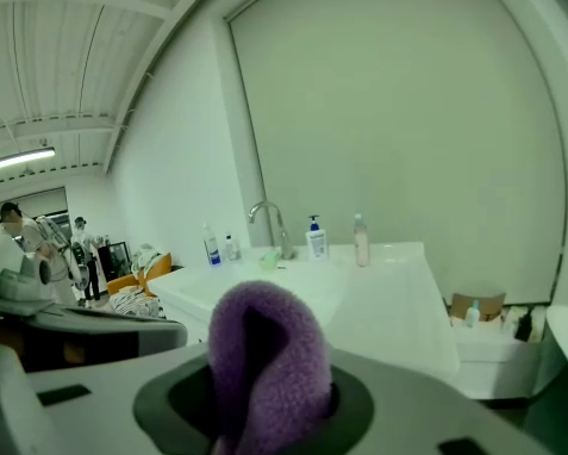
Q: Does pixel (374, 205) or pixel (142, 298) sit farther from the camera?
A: pixel (142, 298)
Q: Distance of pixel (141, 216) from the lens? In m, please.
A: approx. 1.90 meters
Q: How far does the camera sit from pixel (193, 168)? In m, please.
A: approx. 1.12 meters
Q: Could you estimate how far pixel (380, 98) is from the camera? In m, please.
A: approx. 0.68 meters
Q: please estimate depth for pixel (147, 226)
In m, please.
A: approx. 1.83 meters
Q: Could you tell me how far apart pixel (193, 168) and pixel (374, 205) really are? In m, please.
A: approx. 1.11 meters
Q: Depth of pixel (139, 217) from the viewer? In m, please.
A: approx. 1.93 meters
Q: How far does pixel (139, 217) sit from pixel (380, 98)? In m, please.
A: approx. 2.64 meters
